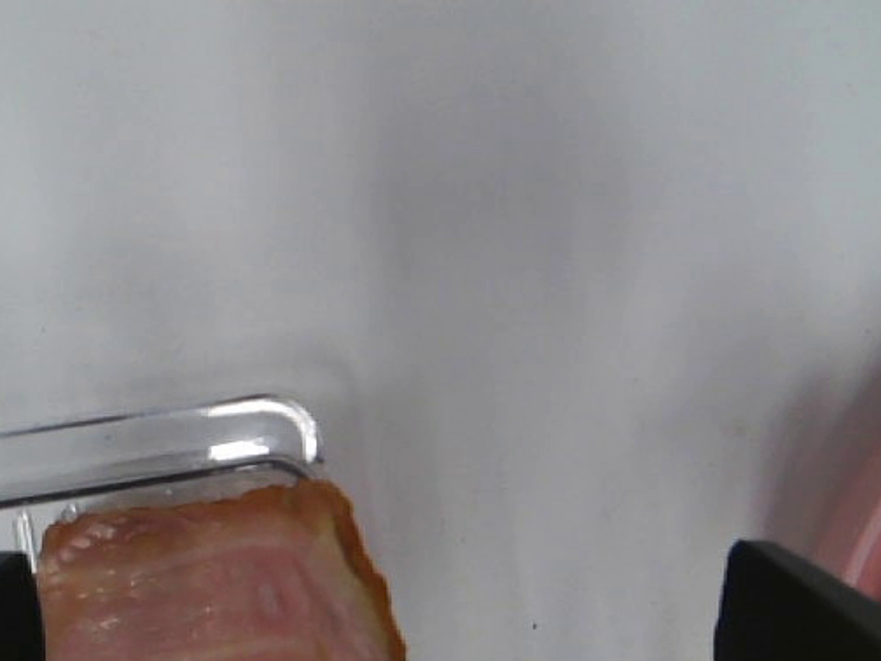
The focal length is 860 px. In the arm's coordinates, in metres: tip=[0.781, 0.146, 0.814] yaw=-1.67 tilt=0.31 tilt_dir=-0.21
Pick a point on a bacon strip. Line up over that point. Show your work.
Bacon strip: pixel (182, 611)
Going straight down, the gripper lands at: (378, 608)
Error right in the image ~ -0.039 m
Error up in the image ~ -0.023 m
Image right, in the arm's axes = (cos(yaw), sin(yaw)) = (cos(-1.67), sin(-1.67)) = (-0.099, -0.995)
Image up, in the arm's axes = (-sin(yaw), cos(yaw)) = (0.995, -0.099)
Move = error right * image right + error up * image up = -0.039 * (-0.099, -0.995) + (-0.023) * (0.995, -0.099) = (-0.019, 0.041) m
New position = tip + move = (0.781, 0.146) + (-0.019, 0.041) = (0.762, 0.187) m
Distance to move = sqrt((-0.019)**2 + 0.041**2) = 0.045 m
Lined up before moving (within 0.02 m)? 0.045 >= 0.02, so no
